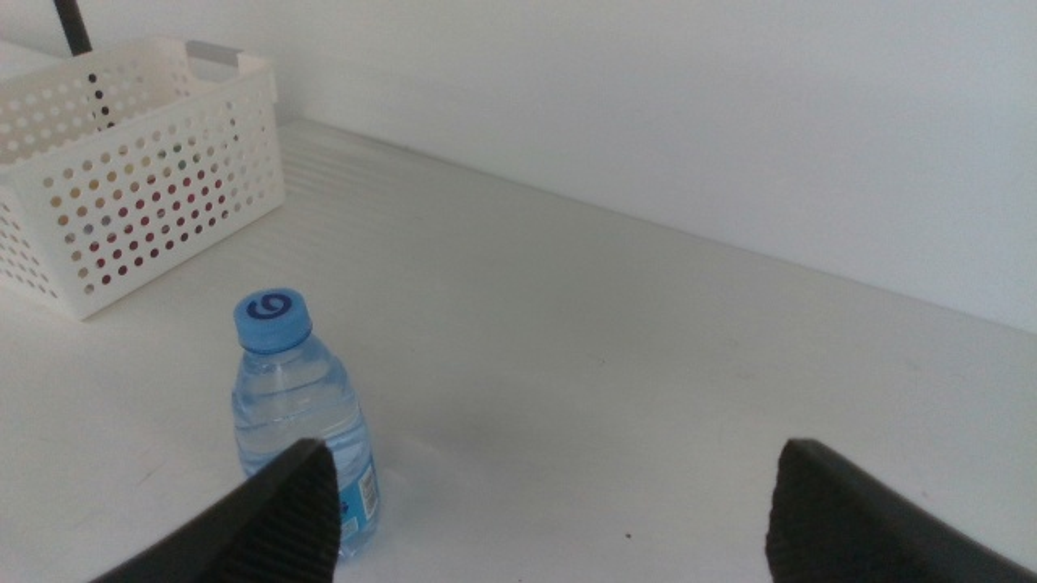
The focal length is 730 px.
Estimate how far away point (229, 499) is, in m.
0.091
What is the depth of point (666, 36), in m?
0.623
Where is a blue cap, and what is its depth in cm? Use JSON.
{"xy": [271, 316], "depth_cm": 32.1}
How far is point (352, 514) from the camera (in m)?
0.389
